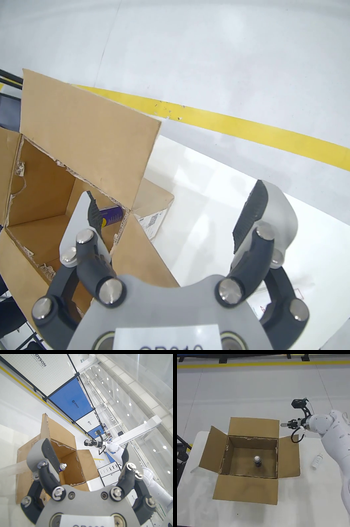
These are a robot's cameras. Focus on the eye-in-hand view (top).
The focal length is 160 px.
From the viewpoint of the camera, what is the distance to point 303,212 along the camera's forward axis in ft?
0.868

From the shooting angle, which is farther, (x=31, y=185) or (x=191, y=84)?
(x=191, y=84)

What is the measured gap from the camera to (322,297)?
10.08 inches

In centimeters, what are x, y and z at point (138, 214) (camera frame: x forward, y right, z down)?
(23.0, -5.2, 5.8)

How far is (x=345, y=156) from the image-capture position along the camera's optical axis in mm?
674

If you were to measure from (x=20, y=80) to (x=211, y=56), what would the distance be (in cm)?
91.9

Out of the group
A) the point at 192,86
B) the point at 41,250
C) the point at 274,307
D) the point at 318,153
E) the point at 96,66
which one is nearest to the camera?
the point at 274,307

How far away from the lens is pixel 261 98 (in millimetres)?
800

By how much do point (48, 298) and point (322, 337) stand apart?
45.5 centimetres

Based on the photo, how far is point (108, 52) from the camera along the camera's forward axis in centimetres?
116.2

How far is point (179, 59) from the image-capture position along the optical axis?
0.962 metres

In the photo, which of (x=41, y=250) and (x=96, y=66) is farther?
(x=96, y=66)

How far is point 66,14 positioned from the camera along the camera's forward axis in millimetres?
1338

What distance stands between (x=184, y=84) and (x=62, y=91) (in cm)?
87.1

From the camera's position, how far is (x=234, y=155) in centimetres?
85.0

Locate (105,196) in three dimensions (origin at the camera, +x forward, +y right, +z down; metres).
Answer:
(0.414, -0.181, 0.058)

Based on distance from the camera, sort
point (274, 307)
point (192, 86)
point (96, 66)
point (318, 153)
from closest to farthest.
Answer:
point (274, 307), point (318, 153), point (192, 86), point (96, 66)

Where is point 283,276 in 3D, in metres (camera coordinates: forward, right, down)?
(0.074, 0.052, 0.049)

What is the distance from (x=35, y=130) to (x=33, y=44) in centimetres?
213.3

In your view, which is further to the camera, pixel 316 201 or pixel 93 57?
pixel 93 57

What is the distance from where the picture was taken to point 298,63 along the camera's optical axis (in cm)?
73.4

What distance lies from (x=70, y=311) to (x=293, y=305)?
0.309 feet

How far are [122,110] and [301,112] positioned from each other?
0.905 m
